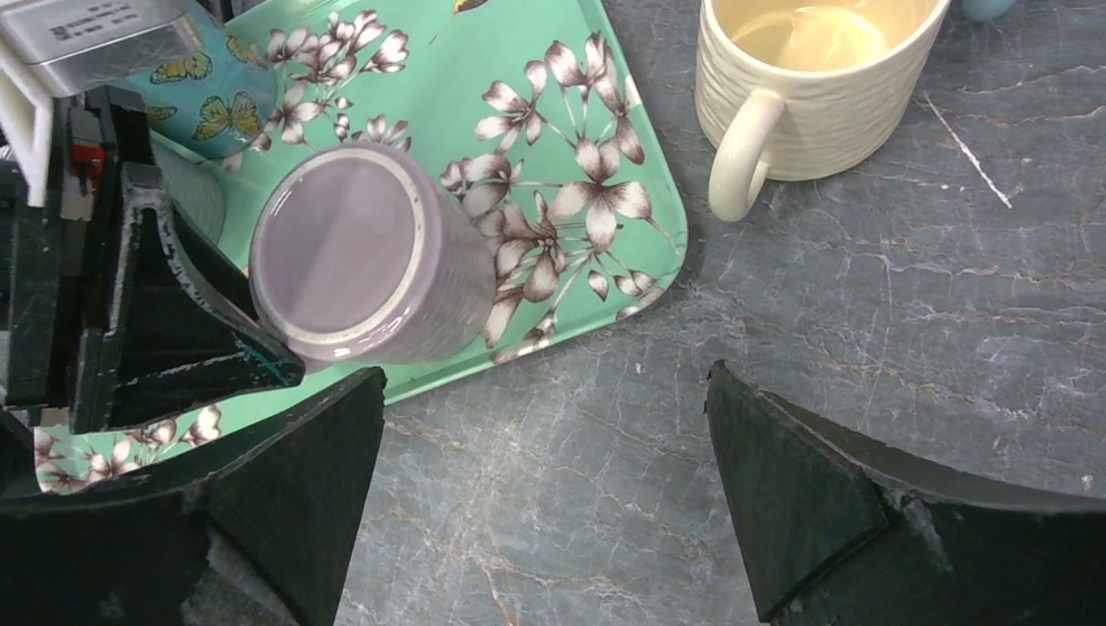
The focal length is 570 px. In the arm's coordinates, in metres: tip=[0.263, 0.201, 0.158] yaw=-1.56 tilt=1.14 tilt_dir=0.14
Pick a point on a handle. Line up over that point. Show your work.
Handle: pixel (738, 170)
Where the gripper would land: (628, 413)
Error right in the picture ≈ 0.059 m
Error up in the picture ≈ 0.091 m
Picture right, in the arm's axes = (cos(yaw), sin(yaw)) = (cos(-1.56), sin(-1.56)) = (0.011, -1.000)
Picture up, in the arm's axes = (-sin(yaw), cos(yaw)) = (1.000, 0.011)
Move = error right × picture right + error up × picture up = 0.059 × (0.011, -1.000) + 0.091 × (1.000, 0.011) = (0.092, -0.058) m
Target = tip + move = (0.263, 0.201) + (0.092, -0.058) = (0.355, 0.143) m
Distance to move = √(0.092² + (-0.058)²) = 0.109 m
Lined up to begin with (within 0.02 m)? 0.109 ≥ 0.02, so no
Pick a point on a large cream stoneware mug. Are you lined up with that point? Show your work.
Large cream stoneware mug: pixel (839, 84)
Where the gripper would land: (628, 413)
Error right in the picture ≈ 0.096 m
Error up in the picture ≈ 0.115 m
Picture right, in the arm's axes = (cos(yaw), sin(yaw)) = (cos(-1.56), sin(-1.56)) = (0.011, -1.000)
Picture up, in the arm's axes = (-sin(yaw), cos(yaw)) = (1.000, 0.011)
Move = error right × picture right + error up × picture up = 0.096 × (0.011, -1.000) + 0.115 × (1.000, 0.011) = (0.116, -0.095) m
Target = tip + move = (0.263, 0.201) + (0.116, -0.095) = (0.379, 0.106) m
Distance to move = √(0.116² + (-0.095)²) = 0.150 m
Lined up (within 0.02 m)? 0.150 ≥ 0.02, so no
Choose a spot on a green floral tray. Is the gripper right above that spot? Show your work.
Green floral tray: pixel (485, 84)
Where the gripper would land: (628, 413)
Error right in the picture ≈ -0.080 m
Error up in the picture ≈ 0.201 m
Picture right, in the arm's axes = (cos(yaw), sin(yaw)) = (cos(-1.56), sin(-1.56)) = (0.011, -1.000)
Picture up, in the arm's axes = (-sin(yaw), cos(yaw)) = (1.000, 0.011)
Move = error right × picture right + error up × picture up = -0.080 × (0.011, -1.000) + 0.201 × (1.000, 0.011) = (0.200, 0.082) m
Target = tip + move = (0.263, 0.201) + (0.200, 0.082) = (0.463, 0.283) m
Distance to move = √(0.200² + 0.082²) = 0.216 m
Lined up (within 0.02 m)? 0.216 ≥ 0.02, so no
